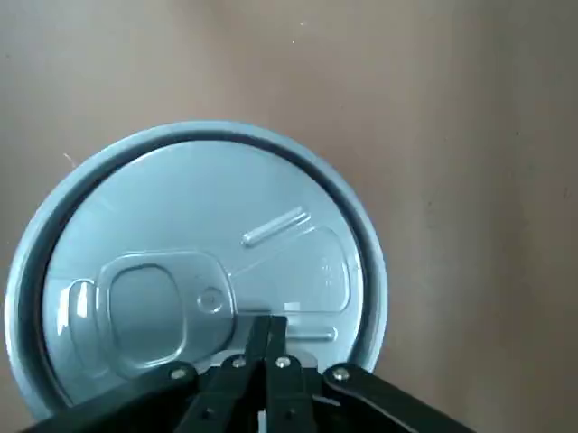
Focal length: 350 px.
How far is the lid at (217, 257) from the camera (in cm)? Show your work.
Real size ≈ 14.1 cm
Edges: (43, 279), (358, 241)
Size in pixels = √((358 − 43)² + (279 − 241)²) = 317 px
Depth = focal length × real size ÷ size in pixels = 350 × 14.1 ÷ 317 = 15.6 cm
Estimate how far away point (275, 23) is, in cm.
39.3
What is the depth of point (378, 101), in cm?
40.7
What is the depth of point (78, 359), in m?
0.145
